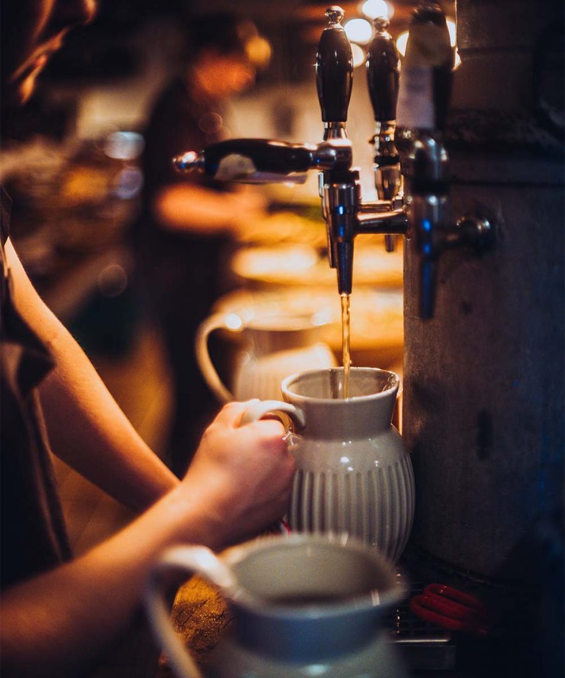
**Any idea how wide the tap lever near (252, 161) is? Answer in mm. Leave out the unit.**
40

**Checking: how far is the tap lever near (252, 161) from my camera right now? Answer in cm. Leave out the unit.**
103.9

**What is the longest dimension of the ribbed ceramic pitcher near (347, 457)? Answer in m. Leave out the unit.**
0.187

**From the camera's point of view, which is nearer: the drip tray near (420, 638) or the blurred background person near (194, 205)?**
drip tray

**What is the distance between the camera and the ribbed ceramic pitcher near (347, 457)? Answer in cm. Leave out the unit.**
102.3

